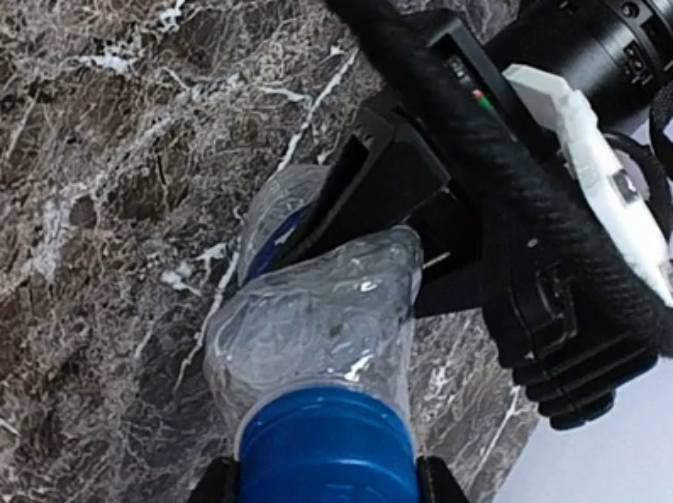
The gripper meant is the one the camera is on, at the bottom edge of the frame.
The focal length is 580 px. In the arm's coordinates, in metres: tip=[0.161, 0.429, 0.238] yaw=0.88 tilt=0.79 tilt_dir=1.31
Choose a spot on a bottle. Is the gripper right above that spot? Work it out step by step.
Bottle: at (302, 442)
Where the gripper would land: (328, 484)
Offset right in the picture ~ -0.007 m
Offset up in the picture ~ 0.013 m
Picture right, in the arm's axes = (cos(yaw), sin(yaw)) = (cos(0.88), sin(0.88)) = (0.637, 0.771)
Picture up, in the arm's axes = (-sin(yaw), cos(yaw)) = (-0.771, 0.637)
Move = offset right * picture right + offset up * picture up = -0.007 * (0.637, 0.771) + 0.013 * (-0.771, 0.637) = (-0.014, 0.003) m
Target = tip + move = (0.161, 0.429) + (-0.014, 0.003) = (0.147, 0.432) m
Length of the move = sqrt((-0.014)**2 + 0.003**2) = 0.014 m
Lined up (within 0.02 m)? 0.014 < 0.02, so yes
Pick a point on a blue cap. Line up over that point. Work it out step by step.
Blue cap: at (329, 500)
Where the gripper would land: (328, 484)
Offset right in the picture ~ -0.008 m
Offset up in the picture ~ 0.006 m, after correcting for the viewing angle (in raw pixels, the point is below the landing spot)
Picture right, in the arm's axes = (cos(yaw), sin(yaw)) = (cos(0.88), sin(0.88)) = (0.637, 0.771)
Picture up, in the arm's axes = (-sin(yaw), cos(yaw)) = (-0.771, 0.637)
Move = offset right * picture right + offset up * picture up = -0.008 * (0.637, 0.771) + 0.006 * (-0.771, 0.637) = (-0.010, -0.002) m
Target = tip + move = (0.161, 0.429) + (-0.010, -0.002) = (0.151, 0.427) m
Length of the move = sqrt((-0.010)**2 + (-0.002)**2) = 0.010 m
Lined up before the move (within 0.02 m)? 0.010 < 0.02, so yes
